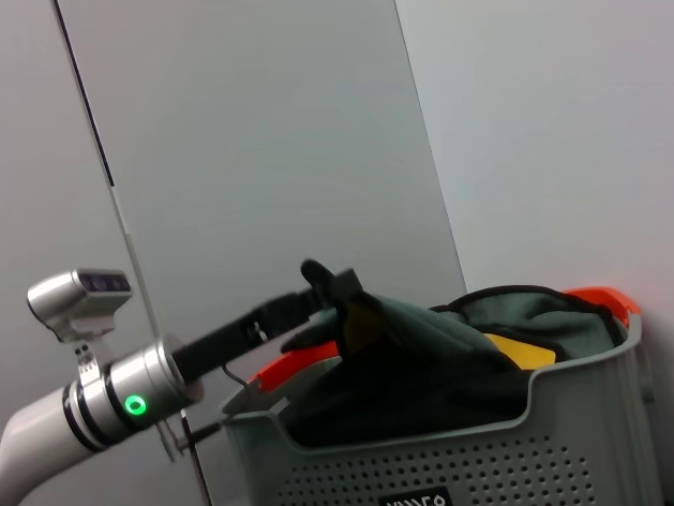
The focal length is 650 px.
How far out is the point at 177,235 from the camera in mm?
747

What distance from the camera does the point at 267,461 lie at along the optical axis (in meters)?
0.54

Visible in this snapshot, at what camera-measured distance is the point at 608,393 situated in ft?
1.48

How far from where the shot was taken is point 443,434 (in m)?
0.48

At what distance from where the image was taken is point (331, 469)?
1.690 feet

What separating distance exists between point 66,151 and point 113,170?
5.1 centimetres

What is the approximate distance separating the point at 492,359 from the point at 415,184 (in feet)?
1.14

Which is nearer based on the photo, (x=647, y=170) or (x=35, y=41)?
(x=647, y=170)

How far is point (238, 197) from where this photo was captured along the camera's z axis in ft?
2.50

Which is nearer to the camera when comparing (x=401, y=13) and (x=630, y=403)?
(x=630, y=403)

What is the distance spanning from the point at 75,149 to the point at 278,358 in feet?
1.05

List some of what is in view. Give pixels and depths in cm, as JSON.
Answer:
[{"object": "towel", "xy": [421, 336], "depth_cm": 53.3}, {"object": "storage box", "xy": [443, 465], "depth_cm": 48.4}]

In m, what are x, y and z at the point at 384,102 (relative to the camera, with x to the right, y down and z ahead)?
(0.059, -0.187, 0.808)

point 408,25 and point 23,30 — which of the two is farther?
point 408,25

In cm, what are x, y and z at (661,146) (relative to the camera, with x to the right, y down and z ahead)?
(27.2, -8.9, 54.6)

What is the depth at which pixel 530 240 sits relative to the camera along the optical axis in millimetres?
715

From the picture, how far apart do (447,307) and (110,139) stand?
0.41 meters

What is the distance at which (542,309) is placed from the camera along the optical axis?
65.3 centimetres
